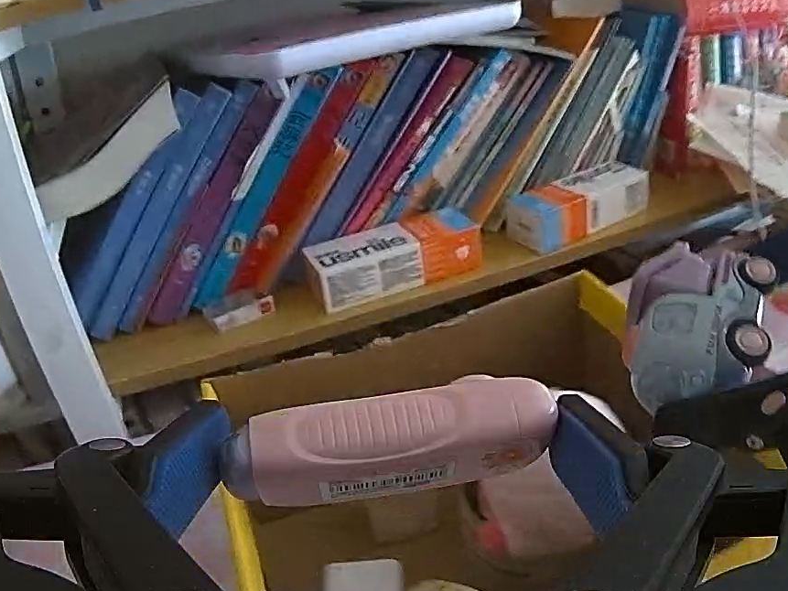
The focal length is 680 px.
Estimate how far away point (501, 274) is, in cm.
58.5
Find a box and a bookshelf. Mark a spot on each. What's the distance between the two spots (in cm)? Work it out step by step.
Box: pixel (362, 267), depth ≈ 55.0 cm
Bookshelf: pixel (149, 358), depth ≈ 52.1 cm
Offset across the image ≈ 18.6 cm
Depth offset = 55.0 - 52.1 = 2.9 cm
Distance = √(offset across the image² + depth offset²) = √(18.6² + 2.9²) = 18.8 cm
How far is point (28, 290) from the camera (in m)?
0.423
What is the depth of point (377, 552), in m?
0.375
